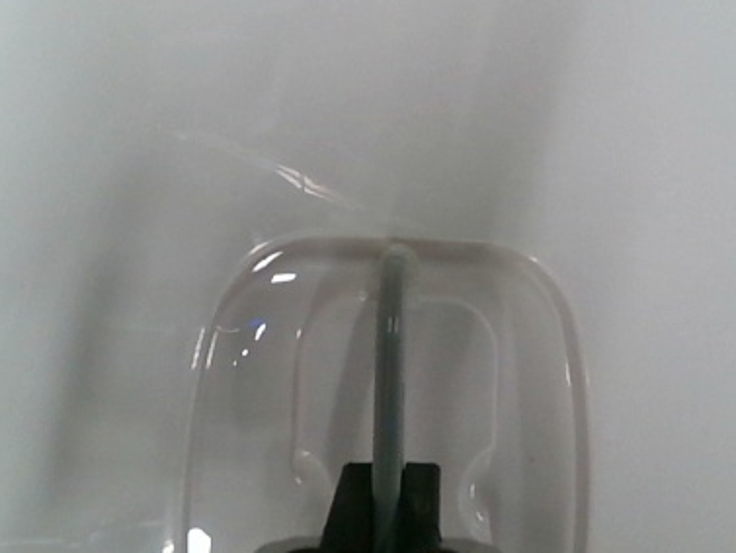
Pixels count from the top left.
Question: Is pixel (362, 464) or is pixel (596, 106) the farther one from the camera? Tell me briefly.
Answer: Pixel (596, 106) is farther.

